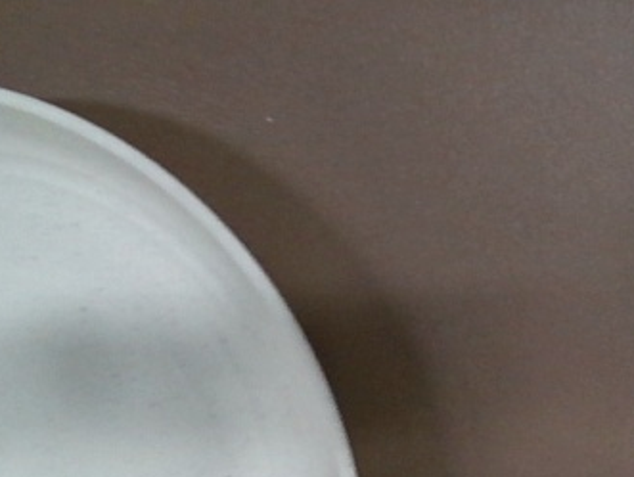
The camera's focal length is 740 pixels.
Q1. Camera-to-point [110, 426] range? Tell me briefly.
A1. Maybe 180 millimetres.

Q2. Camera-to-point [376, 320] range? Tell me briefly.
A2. Maybe 167 millimetres.

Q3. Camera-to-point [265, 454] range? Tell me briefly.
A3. Maybe 168 millimetres.

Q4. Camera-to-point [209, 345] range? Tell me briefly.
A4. Maybe 170 millimetres.

